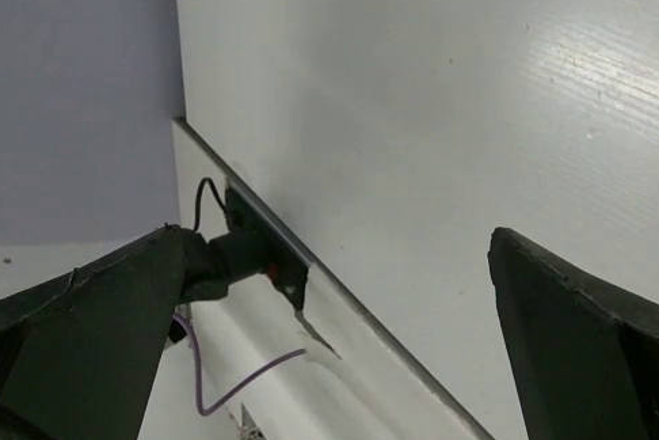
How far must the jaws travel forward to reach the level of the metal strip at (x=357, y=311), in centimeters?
roughly 16.2 centimeters
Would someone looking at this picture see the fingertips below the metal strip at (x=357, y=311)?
no
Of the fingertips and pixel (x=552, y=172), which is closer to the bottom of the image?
the fingertips
